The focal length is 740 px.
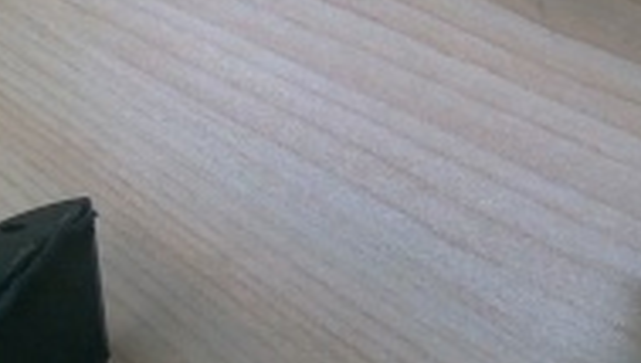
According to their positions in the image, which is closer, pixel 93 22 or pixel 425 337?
pixel 425 337

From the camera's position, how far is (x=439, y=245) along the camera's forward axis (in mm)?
109

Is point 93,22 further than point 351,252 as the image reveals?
Yes

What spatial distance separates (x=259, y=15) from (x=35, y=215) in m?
0.063

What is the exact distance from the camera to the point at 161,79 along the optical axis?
0.125 m

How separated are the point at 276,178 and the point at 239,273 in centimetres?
1.6

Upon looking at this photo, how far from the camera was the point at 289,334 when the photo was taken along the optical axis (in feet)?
0.338

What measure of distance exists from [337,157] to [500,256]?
2.9 cm

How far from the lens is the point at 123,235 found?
0.364 ft

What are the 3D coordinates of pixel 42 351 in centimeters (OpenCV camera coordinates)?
(-2.7, 1.6, 7.2)

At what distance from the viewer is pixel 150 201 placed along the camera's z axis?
4.47 inches

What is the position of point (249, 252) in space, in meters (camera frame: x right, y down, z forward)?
(-0.010, 0.010, 0.109)

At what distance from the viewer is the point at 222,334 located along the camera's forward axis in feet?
0.338

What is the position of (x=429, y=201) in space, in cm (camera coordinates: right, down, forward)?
(1.7, 0.3, 11.2)

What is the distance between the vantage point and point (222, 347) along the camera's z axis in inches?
4.03

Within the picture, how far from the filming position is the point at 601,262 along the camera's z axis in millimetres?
107

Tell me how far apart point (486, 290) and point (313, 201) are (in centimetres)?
2.9

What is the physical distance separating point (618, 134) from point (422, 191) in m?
0.034

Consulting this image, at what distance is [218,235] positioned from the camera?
0.111 meters

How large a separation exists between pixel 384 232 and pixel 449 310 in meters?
0.015
